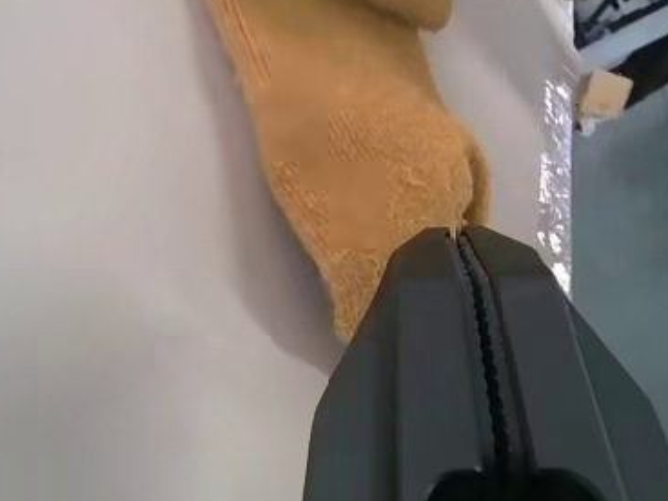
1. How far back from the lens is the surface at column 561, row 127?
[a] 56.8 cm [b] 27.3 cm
[b]
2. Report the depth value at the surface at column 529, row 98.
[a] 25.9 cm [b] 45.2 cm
[a]
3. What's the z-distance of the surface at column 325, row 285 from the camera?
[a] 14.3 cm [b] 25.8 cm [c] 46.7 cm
[a]
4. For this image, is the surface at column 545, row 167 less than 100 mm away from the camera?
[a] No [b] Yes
[a]
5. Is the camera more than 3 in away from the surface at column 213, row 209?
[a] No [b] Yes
[b]
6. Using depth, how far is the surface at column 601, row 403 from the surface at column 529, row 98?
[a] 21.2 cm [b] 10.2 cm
[a]
